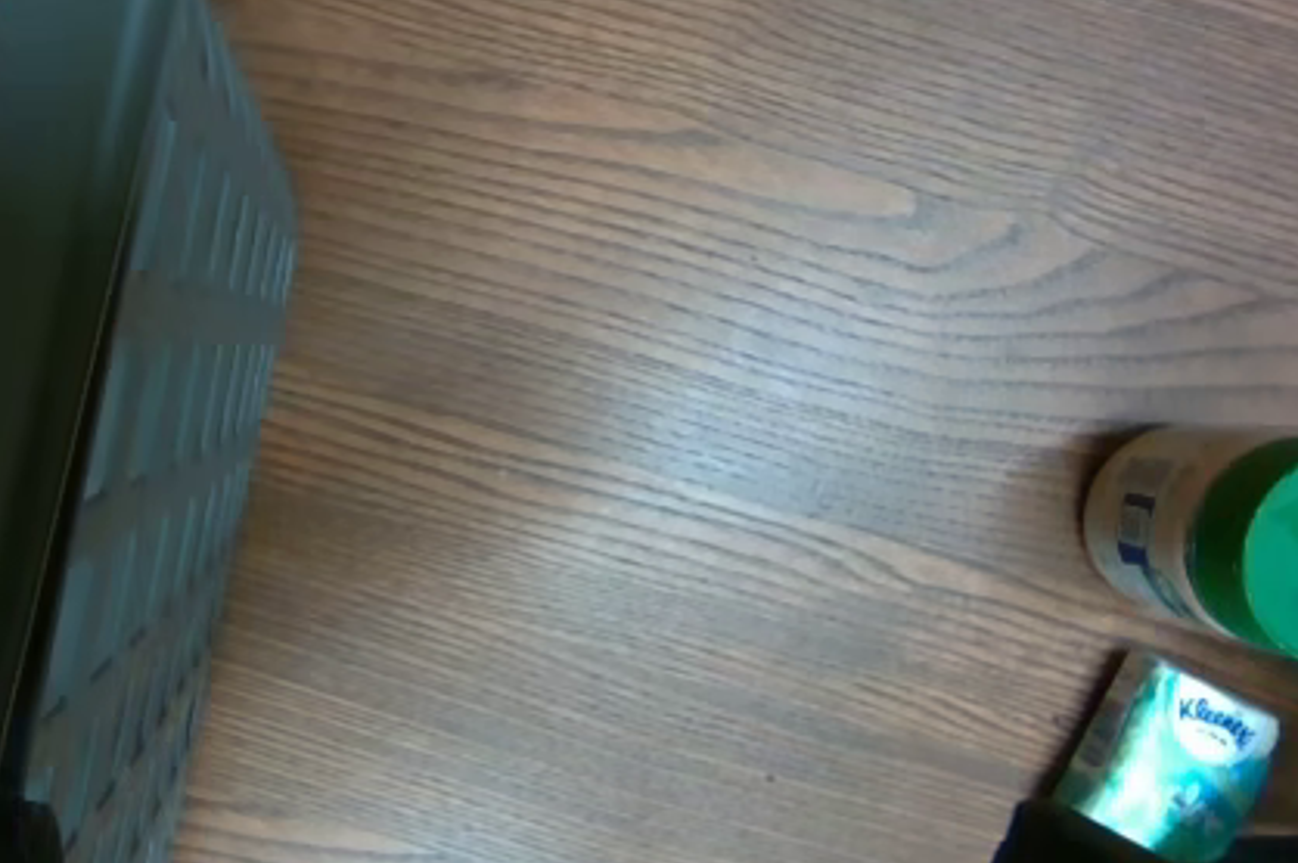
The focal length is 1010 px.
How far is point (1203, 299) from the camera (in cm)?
36.4
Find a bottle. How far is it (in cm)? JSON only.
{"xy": [1287, 541], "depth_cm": 28.6}
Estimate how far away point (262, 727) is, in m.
0.385
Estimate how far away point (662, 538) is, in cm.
37.5
